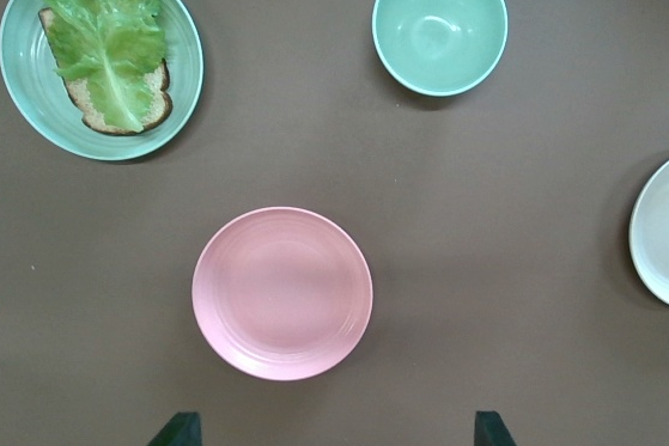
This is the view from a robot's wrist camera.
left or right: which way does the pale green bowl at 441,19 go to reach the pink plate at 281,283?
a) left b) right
a

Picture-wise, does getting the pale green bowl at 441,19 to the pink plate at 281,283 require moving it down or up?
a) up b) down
b

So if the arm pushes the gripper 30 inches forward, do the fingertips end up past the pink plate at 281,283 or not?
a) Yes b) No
a

